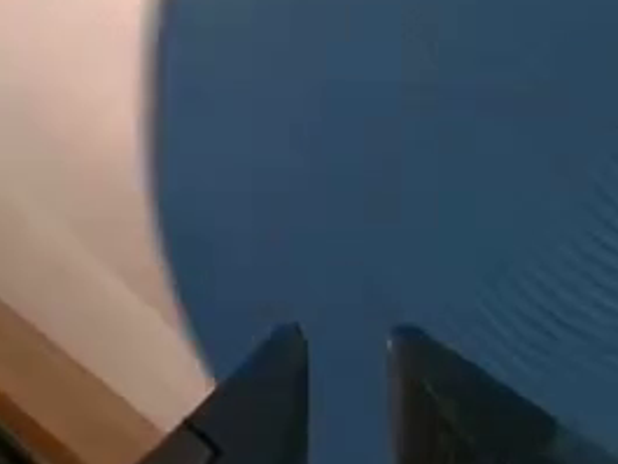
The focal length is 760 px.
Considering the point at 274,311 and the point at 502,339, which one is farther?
the point at 274,311

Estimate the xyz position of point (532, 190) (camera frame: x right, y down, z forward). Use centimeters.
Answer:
(7.0, -1.3, 24.1)

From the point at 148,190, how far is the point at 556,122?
14.4 cm

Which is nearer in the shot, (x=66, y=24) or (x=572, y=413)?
(x=572, y=413)

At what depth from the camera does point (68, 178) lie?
28.8 cm

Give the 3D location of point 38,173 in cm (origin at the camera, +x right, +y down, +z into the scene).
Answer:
(-10.6, -2.3, 29.1)

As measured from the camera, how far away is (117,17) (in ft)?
0.925

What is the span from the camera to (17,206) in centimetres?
29.4

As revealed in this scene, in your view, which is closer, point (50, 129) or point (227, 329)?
point (227, 329)

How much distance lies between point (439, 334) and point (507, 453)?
18.4 cm

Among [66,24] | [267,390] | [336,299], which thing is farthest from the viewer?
[66,24]

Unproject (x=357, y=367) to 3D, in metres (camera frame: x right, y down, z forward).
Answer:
(0.016, 0.046, 0.255)

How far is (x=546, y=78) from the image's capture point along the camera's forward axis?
23.9 centimetres

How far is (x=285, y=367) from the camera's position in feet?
0.281

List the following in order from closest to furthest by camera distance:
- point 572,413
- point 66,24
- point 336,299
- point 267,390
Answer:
point 267,390, point 572,413, point 336,299, point 66,24

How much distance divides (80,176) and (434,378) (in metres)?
0.230

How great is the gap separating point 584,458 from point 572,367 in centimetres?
18.2

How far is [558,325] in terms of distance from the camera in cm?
23.8

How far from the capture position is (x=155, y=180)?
27.7cm

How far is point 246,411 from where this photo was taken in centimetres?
7.4

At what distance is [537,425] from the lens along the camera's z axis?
0.073 meters

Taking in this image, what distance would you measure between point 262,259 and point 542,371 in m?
0.099

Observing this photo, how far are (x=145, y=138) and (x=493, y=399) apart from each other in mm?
222
